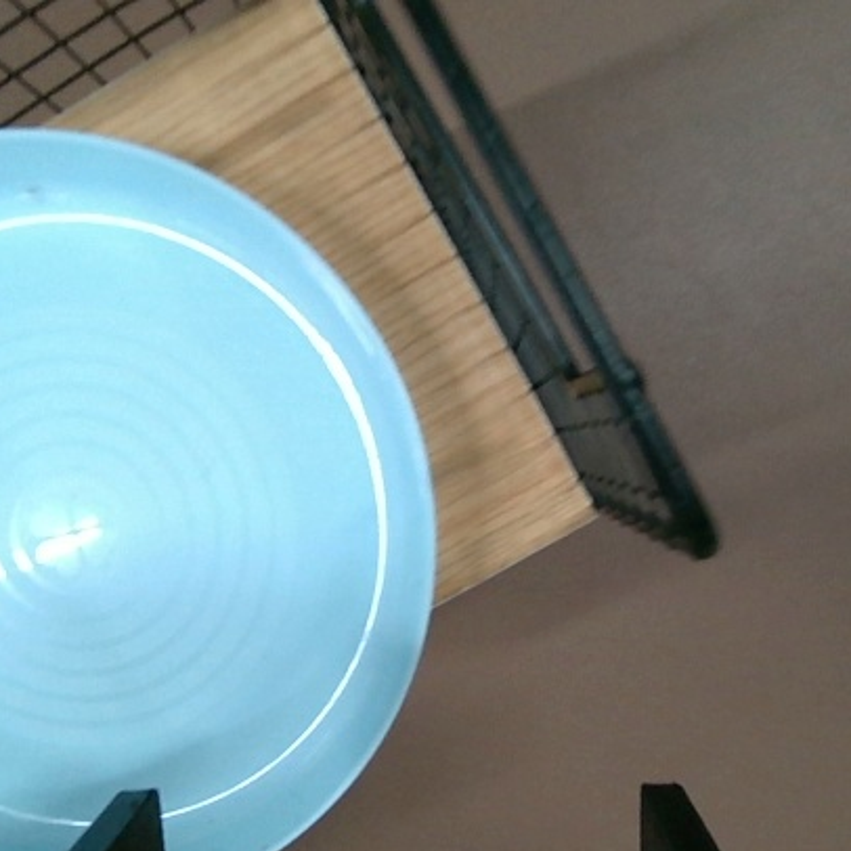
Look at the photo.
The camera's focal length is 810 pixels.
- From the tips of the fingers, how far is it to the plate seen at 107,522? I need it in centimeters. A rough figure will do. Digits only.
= 10
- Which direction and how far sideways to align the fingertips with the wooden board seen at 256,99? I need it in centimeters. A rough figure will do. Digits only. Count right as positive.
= -4
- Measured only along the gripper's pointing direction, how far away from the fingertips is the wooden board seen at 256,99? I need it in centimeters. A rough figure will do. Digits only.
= 5
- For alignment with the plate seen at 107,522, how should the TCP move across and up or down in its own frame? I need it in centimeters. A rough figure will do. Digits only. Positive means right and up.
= -8, 5
